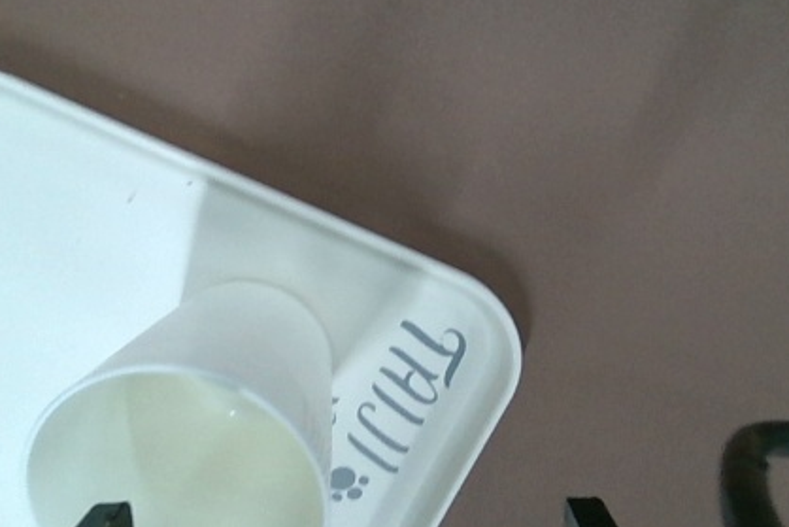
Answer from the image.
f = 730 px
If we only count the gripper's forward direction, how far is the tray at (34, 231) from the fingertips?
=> Approx. 8.9 cm.
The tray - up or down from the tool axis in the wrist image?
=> Up.
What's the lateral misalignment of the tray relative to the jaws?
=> 11.0 cm to the left.
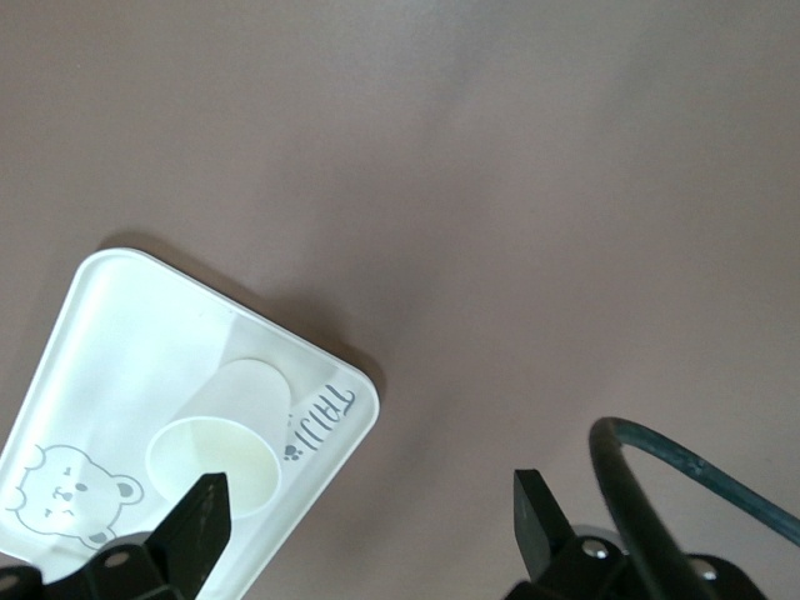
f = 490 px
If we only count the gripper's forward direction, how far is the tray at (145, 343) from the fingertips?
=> Approx. 17.5 cm.
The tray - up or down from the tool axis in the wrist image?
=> Up.
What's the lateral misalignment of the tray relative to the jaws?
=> 16.7 cm to the left.
